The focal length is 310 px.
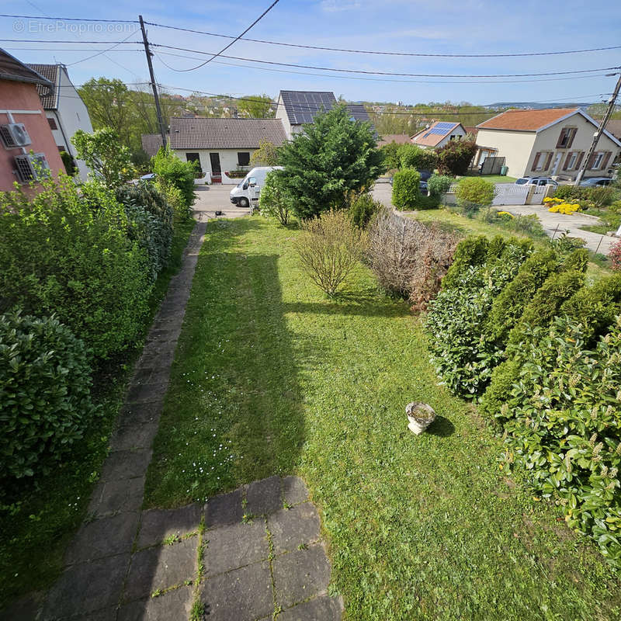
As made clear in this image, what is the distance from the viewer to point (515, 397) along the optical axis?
12.4 ft

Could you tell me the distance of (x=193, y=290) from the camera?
8.56 meters

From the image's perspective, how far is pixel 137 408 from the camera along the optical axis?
4688 mm

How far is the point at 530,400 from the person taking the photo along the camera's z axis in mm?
3561

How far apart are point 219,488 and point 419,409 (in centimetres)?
282

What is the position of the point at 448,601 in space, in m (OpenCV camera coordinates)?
(1.23, 2.60, 2.73)

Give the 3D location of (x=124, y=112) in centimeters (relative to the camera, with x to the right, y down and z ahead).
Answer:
(-2312, -2457, 3806)

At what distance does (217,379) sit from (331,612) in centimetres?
349

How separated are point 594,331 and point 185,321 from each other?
7.09 meters

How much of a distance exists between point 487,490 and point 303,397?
8.81 feet

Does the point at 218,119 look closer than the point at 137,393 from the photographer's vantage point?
No

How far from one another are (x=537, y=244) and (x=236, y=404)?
1209cm

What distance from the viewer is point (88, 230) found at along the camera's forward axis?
193 inches

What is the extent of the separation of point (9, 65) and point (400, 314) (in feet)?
53.7

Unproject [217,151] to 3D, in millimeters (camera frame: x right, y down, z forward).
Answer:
(-8884, -15203, 29312)

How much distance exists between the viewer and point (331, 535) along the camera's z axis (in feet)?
10.5

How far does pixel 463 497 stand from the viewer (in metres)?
3.53

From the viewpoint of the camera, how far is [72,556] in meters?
2.97

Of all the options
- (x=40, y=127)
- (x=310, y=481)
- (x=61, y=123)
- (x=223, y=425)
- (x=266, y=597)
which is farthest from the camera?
(x=61, y=123)

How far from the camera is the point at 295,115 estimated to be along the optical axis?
32.0 metres

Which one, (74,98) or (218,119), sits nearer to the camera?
(74,98)

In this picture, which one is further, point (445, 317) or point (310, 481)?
point (445, 317)

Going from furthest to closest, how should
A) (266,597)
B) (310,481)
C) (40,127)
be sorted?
(40,127)
(310,481)
(266,597)
